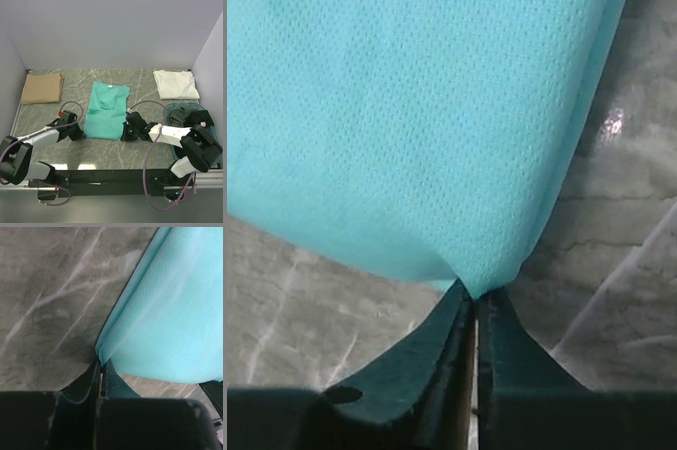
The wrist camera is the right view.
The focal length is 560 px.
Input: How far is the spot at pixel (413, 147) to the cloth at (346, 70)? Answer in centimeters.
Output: around 2.3 centimeters
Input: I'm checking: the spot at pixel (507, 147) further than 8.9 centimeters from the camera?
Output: yes
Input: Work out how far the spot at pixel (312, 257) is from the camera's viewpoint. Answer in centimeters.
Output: around 18.3 centimeters
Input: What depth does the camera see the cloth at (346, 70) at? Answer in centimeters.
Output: around 12.9 centimeters
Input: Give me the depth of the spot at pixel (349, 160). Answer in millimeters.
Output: around 136 millimeters
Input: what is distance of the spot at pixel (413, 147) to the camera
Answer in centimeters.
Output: around 12.6 centimeters
